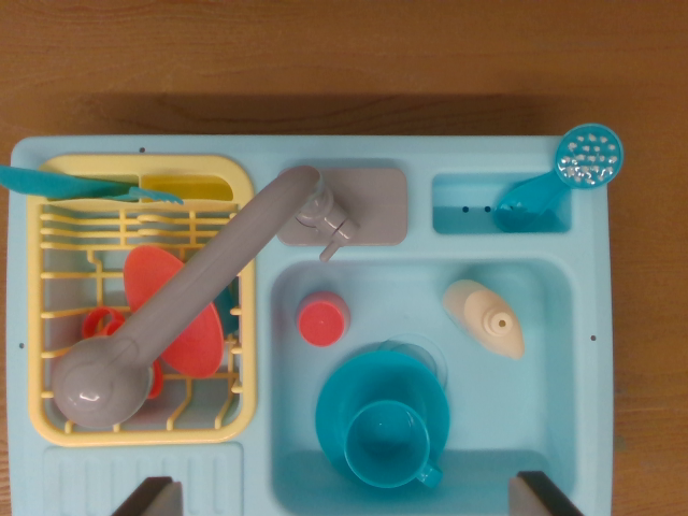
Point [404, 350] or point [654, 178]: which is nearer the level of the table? point [654, 178]
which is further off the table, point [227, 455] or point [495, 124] point [227, 455]
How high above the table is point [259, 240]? 10.3 inches
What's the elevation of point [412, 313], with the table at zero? 1.4 inches
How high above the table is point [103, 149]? 4.0 inches
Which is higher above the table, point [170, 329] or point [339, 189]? point [170, 329]
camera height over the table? 20.7 inches
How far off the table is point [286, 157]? 4.0 inches
